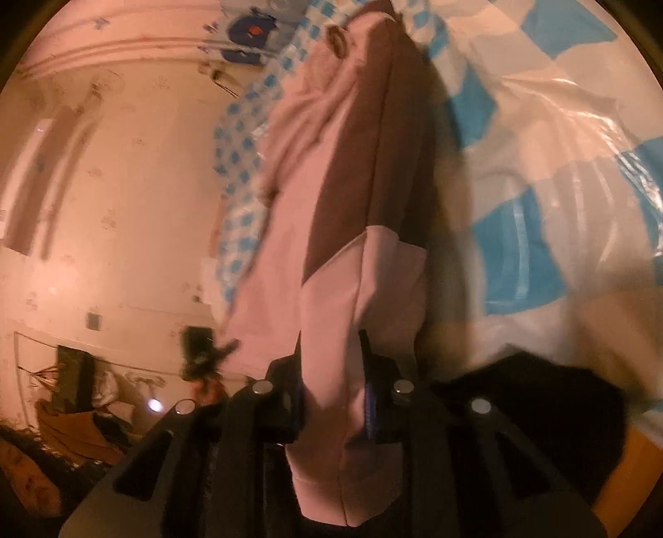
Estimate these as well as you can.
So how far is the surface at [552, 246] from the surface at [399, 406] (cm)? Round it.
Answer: 9cm
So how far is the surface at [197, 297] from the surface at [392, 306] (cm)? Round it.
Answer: 116cm
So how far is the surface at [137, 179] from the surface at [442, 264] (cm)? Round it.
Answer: 148cm
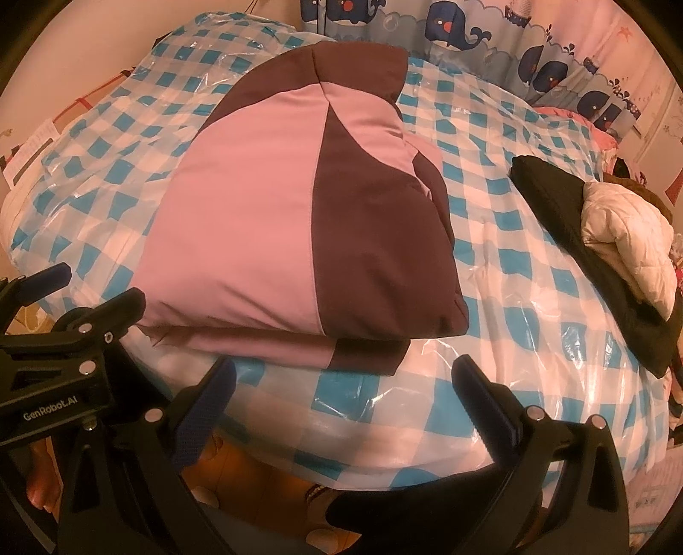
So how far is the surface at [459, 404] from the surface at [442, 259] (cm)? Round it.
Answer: 16cm
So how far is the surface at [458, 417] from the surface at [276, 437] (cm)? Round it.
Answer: 18cm
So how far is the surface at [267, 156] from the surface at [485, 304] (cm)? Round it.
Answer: 29cm
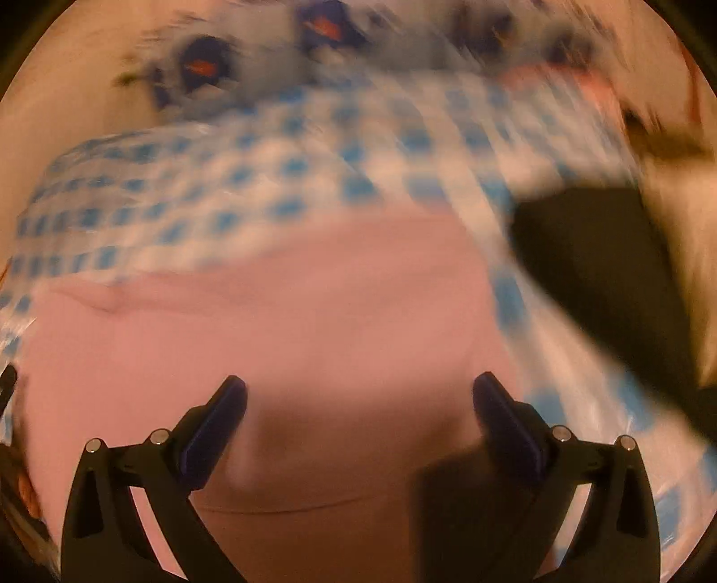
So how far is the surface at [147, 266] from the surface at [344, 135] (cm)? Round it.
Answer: 40cm
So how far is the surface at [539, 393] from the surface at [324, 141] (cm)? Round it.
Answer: 48cm
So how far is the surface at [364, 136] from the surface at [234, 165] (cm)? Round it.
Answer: 25cm
